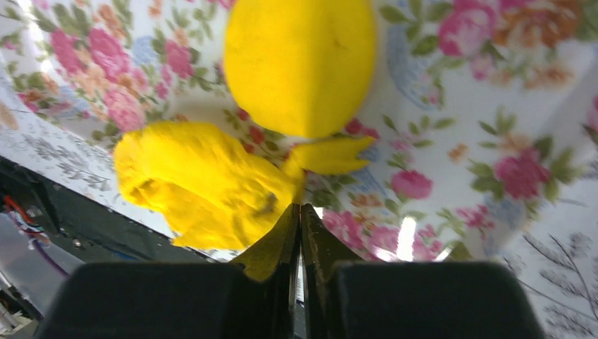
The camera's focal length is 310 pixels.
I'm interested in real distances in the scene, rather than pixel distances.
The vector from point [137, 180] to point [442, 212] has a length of 14.8 centimetres.
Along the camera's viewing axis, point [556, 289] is 12.2 centimetres out.
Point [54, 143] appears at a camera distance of 25.5 centimetres.
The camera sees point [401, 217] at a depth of 13.4 centimetres.
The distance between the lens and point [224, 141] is 13.4 centimetres.
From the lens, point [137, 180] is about 15.8 centimetres away.
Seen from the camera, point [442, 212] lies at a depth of 12.4 centimetres.
